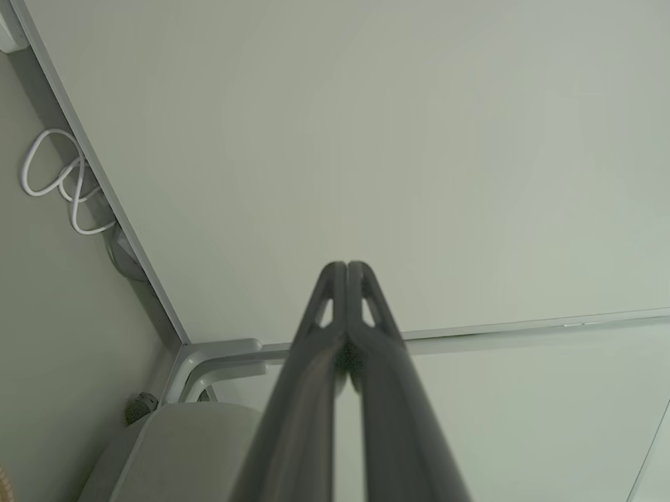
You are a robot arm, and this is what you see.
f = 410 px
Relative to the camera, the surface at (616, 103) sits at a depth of 61 cm.
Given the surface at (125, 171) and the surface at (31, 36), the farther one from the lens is the surface at (125, 171).
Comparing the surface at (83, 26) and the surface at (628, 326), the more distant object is the surface at (628, 326).
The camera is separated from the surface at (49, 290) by 68 cm.
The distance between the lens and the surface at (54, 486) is 64 cm.
